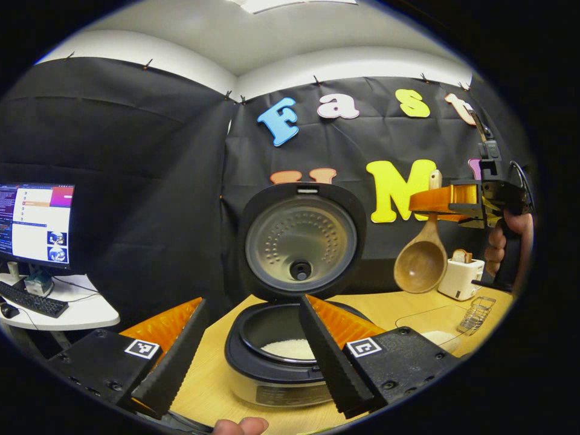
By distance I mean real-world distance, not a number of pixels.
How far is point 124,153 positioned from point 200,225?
1.819ft

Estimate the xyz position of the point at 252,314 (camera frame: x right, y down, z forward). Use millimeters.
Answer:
(-54, 177, 268)

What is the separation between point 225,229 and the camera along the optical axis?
38.81 inches

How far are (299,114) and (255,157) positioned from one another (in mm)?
390

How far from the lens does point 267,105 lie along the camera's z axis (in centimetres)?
103.3

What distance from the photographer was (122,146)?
0.510 meters

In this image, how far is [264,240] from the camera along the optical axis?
0.326 metres

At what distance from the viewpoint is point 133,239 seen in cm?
59.8

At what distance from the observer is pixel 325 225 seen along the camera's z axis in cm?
32.2

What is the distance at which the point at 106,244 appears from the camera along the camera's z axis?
48.9cm

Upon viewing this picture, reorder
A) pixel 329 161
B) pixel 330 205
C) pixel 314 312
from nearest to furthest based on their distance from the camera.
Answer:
pixel 314 312 → pixel 330 205 → pixel 329 161

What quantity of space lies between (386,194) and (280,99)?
891 millimetres

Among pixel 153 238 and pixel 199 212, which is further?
pixel 199 212

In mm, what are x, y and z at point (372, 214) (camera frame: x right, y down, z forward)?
(348, -13, 756)

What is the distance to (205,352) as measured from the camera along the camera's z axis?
0.982 feet

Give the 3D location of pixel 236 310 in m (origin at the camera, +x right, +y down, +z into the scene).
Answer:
(-0.172, 0.369, 0.574)

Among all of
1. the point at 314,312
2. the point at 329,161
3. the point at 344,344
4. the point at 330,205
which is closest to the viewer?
the point at 344,344

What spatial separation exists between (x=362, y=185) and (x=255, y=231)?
629 mm

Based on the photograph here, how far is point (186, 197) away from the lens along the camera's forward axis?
83.0 cm

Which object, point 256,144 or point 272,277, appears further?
point 256,144

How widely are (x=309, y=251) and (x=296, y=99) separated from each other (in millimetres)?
1069

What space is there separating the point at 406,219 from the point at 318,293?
569 mm
